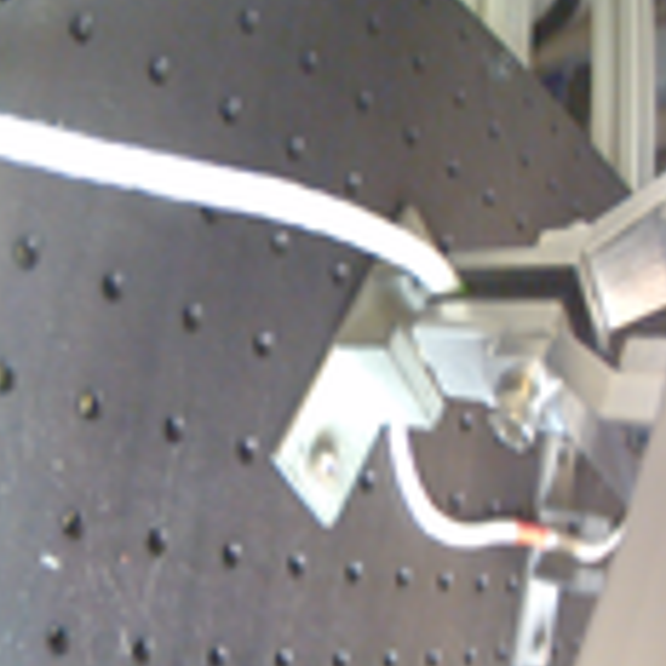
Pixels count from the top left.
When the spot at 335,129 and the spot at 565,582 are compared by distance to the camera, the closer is the spot at 335,129.
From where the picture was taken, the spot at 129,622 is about 14.9 centimetres away.
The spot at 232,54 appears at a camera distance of 17.2 centimetres.
